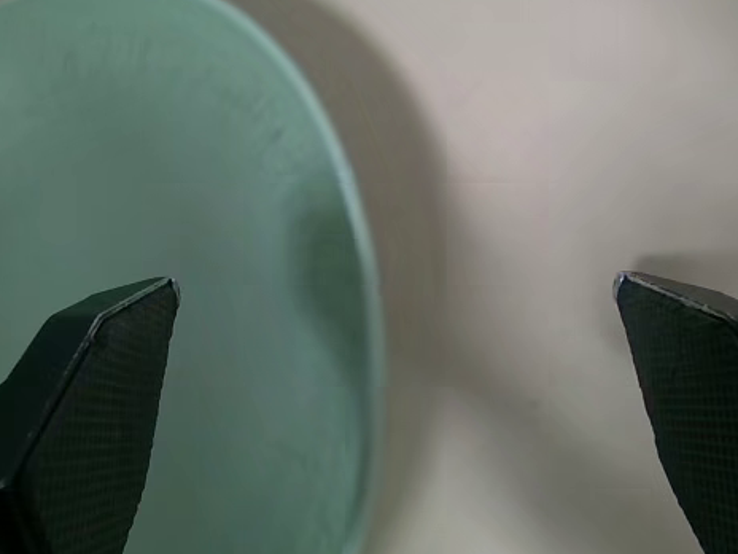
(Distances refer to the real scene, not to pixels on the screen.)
point (703, 166) / point (336, 358) distance ... 3 in
viewer distance to point (62, 15) ... 6 in
camera-nearest of point (337, 502) and point (16, 389) ... Point (16, 389)
lens-to-point (336, 358) distance ... 5 in
farther from lens, point (703, 166) or point (129, 457) ... Point (703, 166)
depth at point (59, 212) ... 7 in
